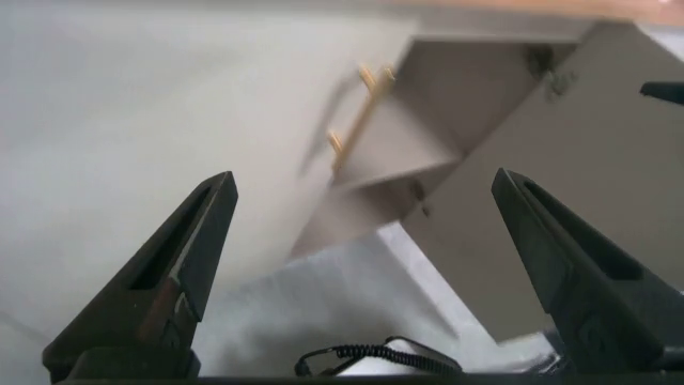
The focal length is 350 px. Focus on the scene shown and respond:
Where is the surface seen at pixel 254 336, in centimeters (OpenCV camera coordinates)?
(-20.7, 32.9, 81.4)

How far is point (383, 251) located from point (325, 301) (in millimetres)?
254

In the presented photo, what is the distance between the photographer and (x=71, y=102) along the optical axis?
0.21 meters

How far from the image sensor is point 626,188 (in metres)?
0.57

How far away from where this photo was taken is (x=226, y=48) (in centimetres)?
23.8

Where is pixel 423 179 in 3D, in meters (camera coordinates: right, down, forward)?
(0.209, -0.046, 0.896)

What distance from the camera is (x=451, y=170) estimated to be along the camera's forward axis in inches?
32.53

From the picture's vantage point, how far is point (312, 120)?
1.174 ft

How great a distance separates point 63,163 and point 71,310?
321 mm

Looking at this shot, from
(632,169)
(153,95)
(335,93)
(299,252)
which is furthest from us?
(299,252)

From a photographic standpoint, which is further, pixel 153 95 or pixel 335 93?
pixel 335 93

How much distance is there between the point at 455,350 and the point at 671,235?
0.61 m

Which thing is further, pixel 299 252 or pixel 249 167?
pixel 299 252

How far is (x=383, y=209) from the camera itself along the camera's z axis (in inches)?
38.88

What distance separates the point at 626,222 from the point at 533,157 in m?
0.19

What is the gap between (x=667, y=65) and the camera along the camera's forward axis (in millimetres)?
489

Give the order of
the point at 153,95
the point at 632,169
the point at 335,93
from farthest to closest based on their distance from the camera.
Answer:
the point at 632,169
the point at 335,93
the point at 153,95

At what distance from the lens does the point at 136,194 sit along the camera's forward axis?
32.2cm

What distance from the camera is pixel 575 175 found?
62.4 cm

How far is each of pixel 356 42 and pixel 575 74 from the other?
0.47 m

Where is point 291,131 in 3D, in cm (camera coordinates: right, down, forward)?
(-5.3, -6.8, 35.7)

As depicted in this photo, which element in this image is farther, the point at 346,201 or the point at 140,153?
the point at 346,201

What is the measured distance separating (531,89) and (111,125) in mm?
662
